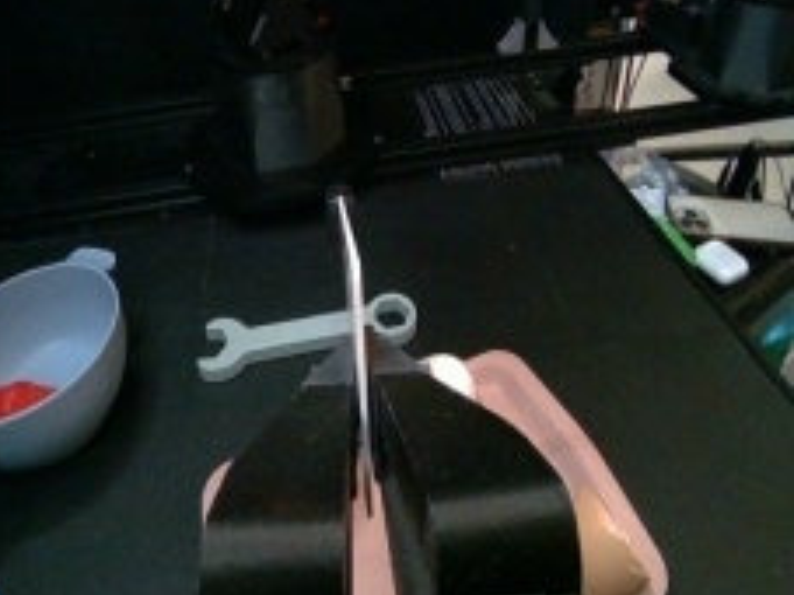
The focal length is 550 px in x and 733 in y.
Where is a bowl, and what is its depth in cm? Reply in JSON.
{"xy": [61, 327], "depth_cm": 42.7}
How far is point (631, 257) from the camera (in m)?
0.477
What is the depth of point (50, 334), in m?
0.425
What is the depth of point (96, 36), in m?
0.707
